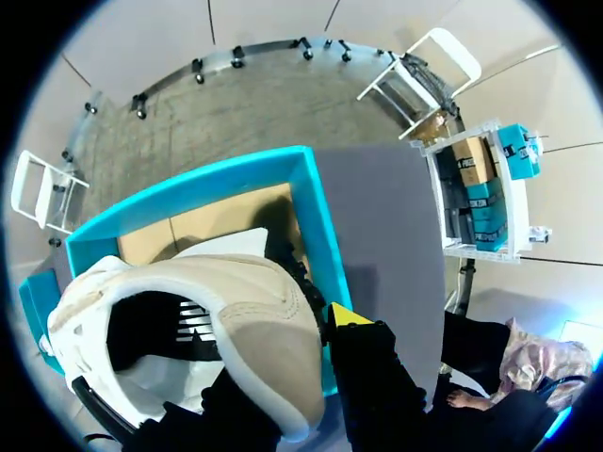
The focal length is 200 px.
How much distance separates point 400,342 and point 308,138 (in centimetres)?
111.4

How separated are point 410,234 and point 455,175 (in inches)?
42.56

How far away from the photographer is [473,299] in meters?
1.359

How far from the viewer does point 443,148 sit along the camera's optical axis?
1.083 meters

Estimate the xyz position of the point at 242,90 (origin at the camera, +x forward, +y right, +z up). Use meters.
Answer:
(0.993, -0.470, 0.919)

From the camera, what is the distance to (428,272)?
39.6 centimetres

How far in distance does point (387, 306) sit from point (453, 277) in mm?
1596

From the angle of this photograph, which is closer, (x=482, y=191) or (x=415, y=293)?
(x=415, y=293)

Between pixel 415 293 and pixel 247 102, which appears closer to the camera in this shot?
pixel 415 293

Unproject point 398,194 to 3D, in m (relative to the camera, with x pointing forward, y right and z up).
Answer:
(0.371, 0.168, 0.075)

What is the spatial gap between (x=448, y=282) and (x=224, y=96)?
228.9 cm

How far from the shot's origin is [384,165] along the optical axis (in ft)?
1.192

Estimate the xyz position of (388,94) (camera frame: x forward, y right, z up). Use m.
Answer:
(1.297, 0.624, 1.157)

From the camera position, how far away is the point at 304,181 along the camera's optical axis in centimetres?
20.7

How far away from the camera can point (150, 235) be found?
255mm

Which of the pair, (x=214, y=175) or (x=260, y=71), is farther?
(x=260, y=71)

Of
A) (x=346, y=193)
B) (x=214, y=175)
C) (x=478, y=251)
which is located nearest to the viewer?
(x=214, y=175)

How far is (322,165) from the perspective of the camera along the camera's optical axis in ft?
1.089

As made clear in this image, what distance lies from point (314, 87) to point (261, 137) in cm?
55.9

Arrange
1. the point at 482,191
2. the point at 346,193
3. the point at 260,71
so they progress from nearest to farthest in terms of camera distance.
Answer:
the point at 346,193
the point at 482,191
the point at 260,71

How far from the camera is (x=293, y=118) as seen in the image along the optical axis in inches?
42.40

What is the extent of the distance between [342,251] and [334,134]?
1039 mm

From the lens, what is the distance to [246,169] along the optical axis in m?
0.188
